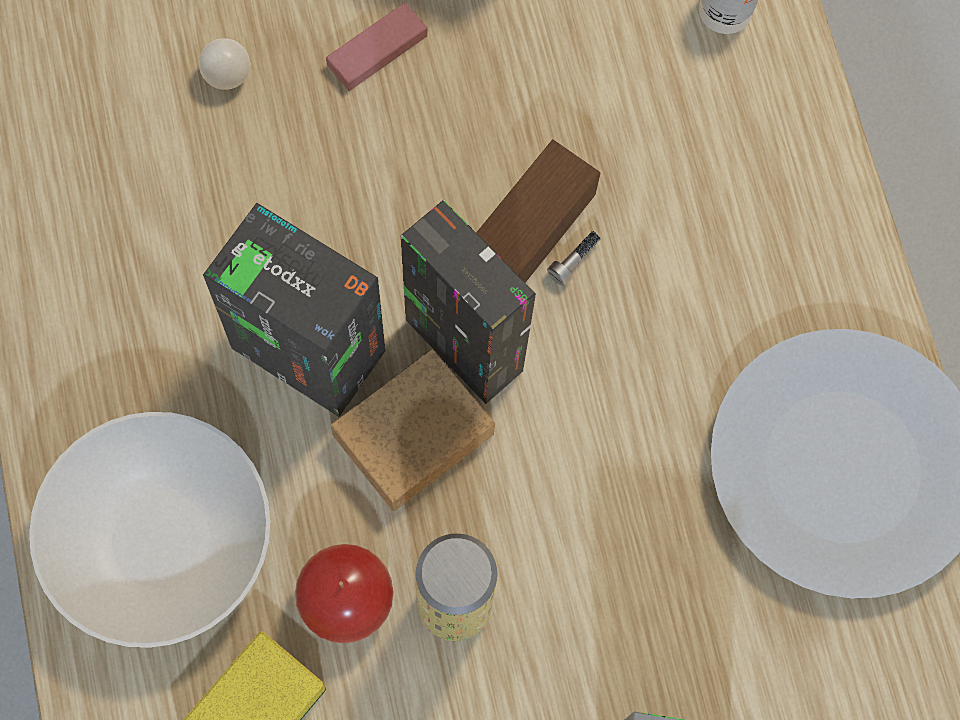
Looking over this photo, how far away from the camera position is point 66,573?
117.1 cm

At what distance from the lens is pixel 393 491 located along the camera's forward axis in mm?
1187

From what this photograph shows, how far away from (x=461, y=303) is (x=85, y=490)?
320 millimetres

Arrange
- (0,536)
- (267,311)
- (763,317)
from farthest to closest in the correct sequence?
(0,536)
(763,317)
(267,311)

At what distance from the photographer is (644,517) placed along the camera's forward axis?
1220 millimetres

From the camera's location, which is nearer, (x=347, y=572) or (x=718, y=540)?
(x=347, y=572)

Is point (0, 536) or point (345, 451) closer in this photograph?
point (345, 451)

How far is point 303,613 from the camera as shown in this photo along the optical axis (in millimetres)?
1148

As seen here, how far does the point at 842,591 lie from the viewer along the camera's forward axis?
3.889 ft

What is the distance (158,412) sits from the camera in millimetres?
1183

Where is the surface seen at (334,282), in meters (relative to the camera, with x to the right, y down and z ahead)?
(-0.096, -0.051, 1.097)

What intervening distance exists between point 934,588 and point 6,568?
119.2cm

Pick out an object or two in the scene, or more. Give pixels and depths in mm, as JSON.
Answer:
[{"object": "plate", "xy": [842, 463], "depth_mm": 1232}, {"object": "bolt", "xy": [572, 260], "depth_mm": 1264}]

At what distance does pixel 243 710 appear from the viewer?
3.734ft

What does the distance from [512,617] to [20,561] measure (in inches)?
14.11

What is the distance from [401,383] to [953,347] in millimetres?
1105

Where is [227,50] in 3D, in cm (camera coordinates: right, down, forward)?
(-19.5, -24.0, 128.3)

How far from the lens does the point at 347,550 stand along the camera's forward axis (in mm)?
1154
